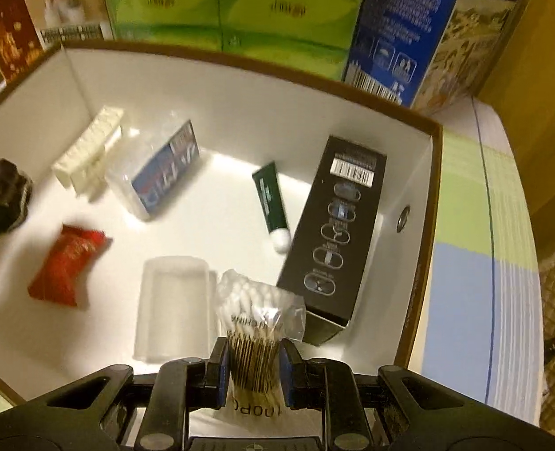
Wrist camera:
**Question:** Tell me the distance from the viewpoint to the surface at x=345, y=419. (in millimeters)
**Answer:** 62

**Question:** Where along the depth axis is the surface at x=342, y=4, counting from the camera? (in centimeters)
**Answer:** 25.1

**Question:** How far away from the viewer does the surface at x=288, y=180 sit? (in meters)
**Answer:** 0.302

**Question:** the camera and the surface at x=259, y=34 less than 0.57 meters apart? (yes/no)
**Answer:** yes

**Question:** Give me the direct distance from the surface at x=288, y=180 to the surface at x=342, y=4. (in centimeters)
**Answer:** 17.9

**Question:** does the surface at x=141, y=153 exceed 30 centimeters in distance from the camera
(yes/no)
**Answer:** no

